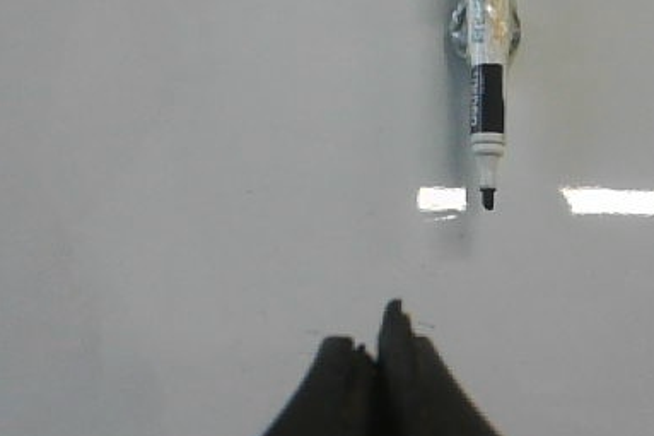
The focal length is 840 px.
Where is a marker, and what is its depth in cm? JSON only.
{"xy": [484, 21], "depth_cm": 34.5}
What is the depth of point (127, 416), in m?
0.352
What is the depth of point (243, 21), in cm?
36.5
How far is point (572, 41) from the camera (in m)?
0.367
